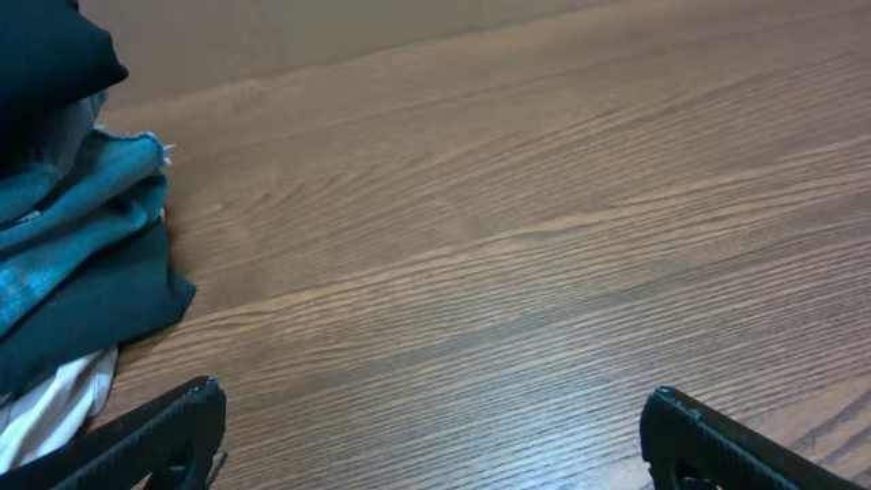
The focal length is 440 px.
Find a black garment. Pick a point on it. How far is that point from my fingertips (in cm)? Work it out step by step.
Where the fingertips would meet: at (432, 402), depth ≈ 9.5 cm
Black garment: at (123, 298), depth ≈ 26.0 cm
Forward = object depth − fingertip depth = 26.0 − 9.5 = 16.5 cm
Right of the fingertips ≈ -18.6 cm
Down from the fingertips ≈ -0.2 cm
Total distance = √(forward² + right² + down²) = √(16.5² + (-18.6)² + (-0.2)²) = 24.9 cm
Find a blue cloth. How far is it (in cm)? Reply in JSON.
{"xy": [104, 202], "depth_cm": 27.5}
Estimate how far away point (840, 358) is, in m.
0.230
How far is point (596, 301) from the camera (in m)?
0.270
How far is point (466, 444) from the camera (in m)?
0.219
